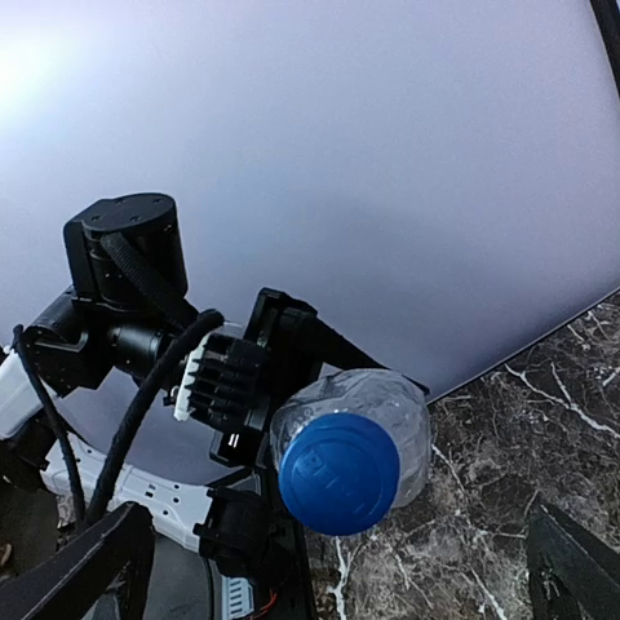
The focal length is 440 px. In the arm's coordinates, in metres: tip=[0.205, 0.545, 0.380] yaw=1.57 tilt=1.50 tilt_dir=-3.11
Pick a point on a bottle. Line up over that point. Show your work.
Bottle: pixel (351, 435)
Where the gripper would land: below the image
Gap right in the image ≈ 0.009 m
Gap up in the image ≈ 0.019 m
Image right, in the arm's axes = (cos(yaw), sin(yaw)) = (cos(1.57), sin(1.57)) = (0.001, 1.000)
Image up, in the arm's axes = (-sin(yaw), cos(yaw)) = (-1.000, 0.001)
Move = gap right × image right + gap up × image up = 0.009 × (0.001, 1.000) + 0.019 × (-1.000, 0.001) = (-0.019, 0.009) m
Goal = tip + move = (0.205, 0.545) + (-0.019, 0.009) = (0.186, 0.554) m
Distance to move = √((-0.019)² + 0.009²) = 0.021 m
Lined up to begin with (within 0.02 m)? 0.021 ≥ 0.02, so no
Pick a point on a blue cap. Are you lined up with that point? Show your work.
Blue cap: pixel (340, 465)
Where the gripper would land: below the image
Gap right in the image ≈ 0.004 m
Gap up in the image ≈ 0.014 m
Image right, in the arm's axes = (cos(yaw), sin(yaw)) = (cos(1.57), sin(1.57)) = (0.001, 1.000)
Image up, in the arm's axes = (-sin(yaw), cos(yaw)) = (-1.000, 0.001)
Move = gap right × image right + gap up × image up = 0.004 × (0.001, 1.000) + 0.014 × (-1.000, 0.001) = (-0.014, 0.004) m
Goal = tip + move = (0.205, 0.545) + (-0.014, 0.004) = (0.191, 0.549) m
Distance to move = √((-0.014)² + 0.004²) = 0.015 m
Lined up (within 0.02 m)? 0.015 < 0.02, so yes
